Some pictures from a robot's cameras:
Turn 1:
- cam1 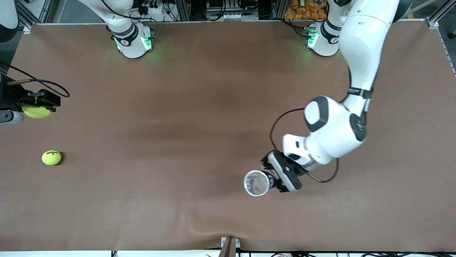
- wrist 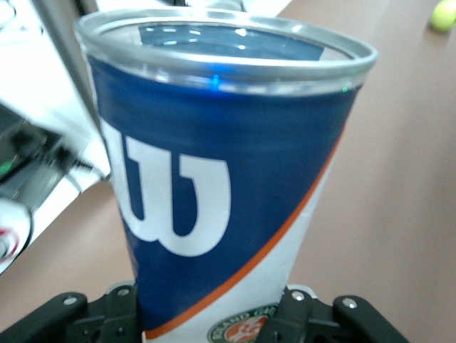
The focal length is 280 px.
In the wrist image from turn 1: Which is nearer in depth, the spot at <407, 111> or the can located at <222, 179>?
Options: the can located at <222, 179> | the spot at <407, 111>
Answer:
the can located at <222, 179>
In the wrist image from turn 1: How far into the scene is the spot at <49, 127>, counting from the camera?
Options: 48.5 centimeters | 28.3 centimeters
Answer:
48.5 centimeters
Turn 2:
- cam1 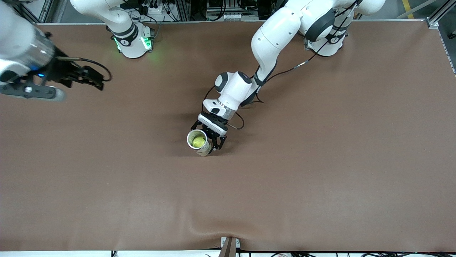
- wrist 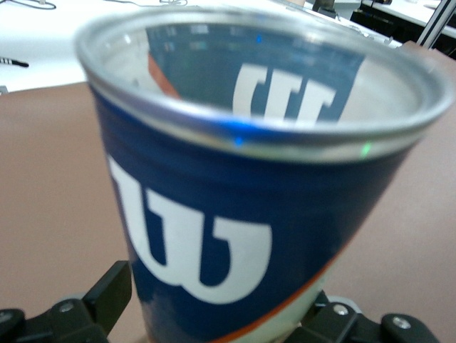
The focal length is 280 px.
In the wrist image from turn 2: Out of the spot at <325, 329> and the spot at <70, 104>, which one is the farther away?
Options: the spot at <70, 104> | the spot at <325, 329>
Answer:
the spot at <70, 104>
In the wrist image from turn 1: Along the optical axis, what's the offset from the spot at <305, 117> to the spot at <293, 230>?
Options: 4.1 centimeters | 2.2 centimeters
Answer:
2.2 centimeters
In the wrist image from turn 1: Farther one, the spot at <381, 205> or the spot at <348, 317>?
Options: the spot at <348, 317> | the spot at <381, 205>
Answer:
the spot at <381, 205>
